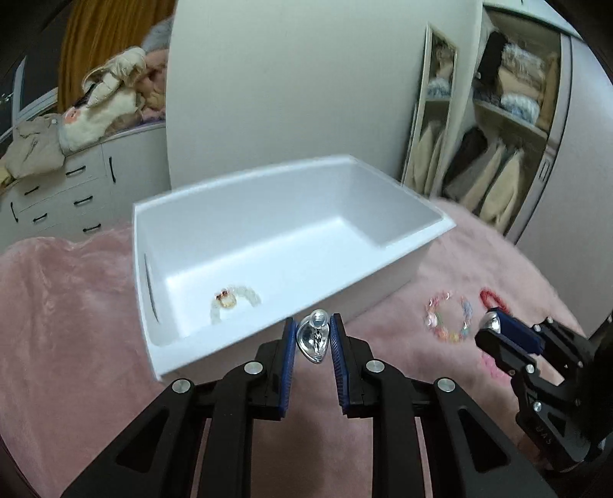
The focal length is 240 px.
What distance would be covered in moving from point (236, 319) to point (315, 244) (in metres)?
0.218

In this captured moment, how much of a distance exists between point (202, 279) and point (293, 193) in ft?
0.499

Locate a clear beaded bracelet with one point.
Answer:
(246, 294)

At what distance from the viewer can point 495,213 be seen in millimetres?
1237

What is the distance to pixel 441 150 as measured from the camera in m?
1.399

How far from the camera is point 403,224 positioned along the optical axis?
0.279m

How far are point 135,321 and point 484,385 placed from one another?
0.381 metres

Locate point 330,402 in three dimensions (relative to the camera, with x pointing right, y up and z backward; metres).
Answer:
(0.018, -0.114, -0.170)

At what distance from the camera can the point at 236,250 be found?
28.6 cm

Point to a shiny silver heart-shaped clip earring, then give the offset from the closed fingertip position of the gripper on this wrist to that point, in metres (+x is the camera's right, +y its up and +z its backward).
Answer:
[313,341], offset (0.003, -0.005, 0.012)

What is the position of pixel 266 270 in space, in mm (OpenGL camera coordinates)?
(-50, -7, -277)

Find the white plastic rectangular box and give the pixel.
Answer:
(160, 345)

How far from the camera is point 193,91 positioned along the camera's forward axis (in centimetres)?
52.4

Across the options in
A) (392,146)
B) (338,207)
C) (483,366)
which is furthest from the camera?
(392,146)

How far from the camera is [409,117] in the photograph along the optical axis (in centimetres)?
106.5

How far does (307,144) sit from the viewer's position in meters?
0.951

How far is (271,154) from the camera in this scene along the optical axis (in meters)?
0.905

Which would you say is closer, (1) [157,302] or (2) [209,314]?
(1) [157,302]

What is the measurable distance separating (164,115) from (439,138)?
179.5 cm

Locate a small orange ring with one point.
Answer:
(226, 302)

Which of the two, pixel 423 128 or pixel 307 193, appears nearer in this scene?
pixel 307 193

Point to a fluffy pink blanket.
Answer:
(76, 326)

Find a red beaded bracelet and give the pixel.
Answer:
(492, 297)
